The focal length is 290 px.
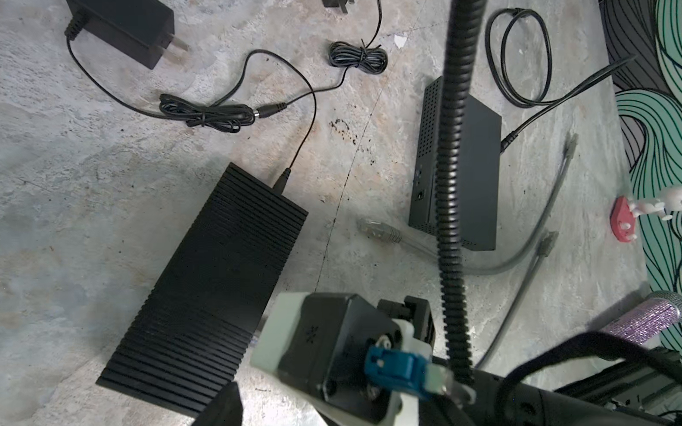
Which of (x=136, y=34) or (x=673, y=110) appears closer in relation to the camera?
(x=136, y=34)

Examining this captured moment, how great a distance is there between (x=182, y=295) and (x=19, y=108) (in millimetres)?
145

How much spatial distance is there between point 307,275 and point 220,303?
7.6 cm

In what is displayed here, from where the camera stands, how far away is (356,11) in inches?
12.45

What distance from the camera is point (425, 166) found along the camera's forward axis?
304mm

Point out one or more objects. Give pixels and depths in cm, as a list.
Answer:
- switch (210, 291): 18.1 cm

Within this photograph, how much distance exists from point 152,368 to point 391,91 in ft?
1.009

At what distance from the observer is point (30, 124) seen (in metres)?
0.172

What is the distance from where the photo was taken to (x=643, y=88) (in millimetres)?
634

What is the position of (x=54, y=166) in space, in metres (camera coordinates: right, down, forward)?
(-0.177, -0.027, 0.174)

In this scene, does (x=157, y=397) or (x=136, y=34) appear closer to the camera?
(x=157, y=397)

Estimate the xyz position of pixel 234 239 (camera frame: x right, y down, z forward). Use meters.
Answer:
(-0.072, 0.017, 0.193)

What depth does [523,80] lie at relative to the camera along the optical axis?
0.457m

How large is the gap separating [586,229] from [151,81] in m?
0.600

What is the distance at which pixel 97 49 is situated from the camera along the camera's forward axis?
196 millimetres

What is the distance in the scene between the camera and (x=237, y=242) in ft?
0.636

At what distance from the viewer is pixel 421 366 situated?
3.44 inches

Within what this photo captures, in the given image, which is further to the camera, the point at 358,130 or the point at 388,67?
the point at 388,67
